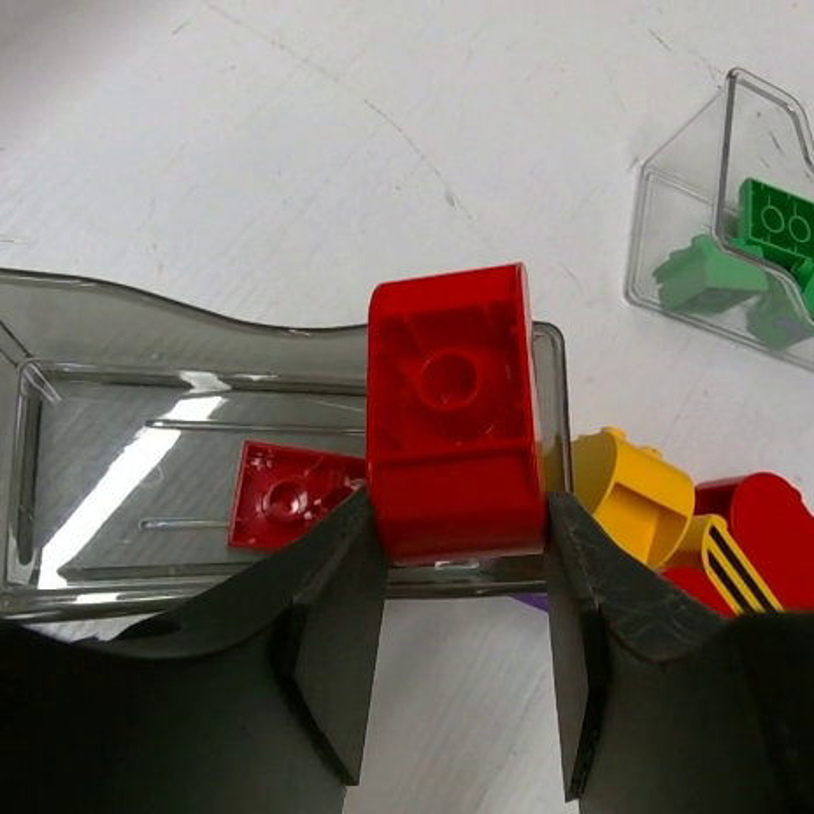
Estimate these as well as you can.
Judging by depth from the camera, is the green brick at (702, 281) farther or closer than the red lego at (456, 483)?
Farther.
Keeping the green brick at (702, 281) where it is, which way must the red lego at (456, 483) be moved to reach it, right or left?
Right.
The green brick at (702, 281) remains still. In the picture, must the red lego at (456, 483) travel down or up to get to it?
Up.
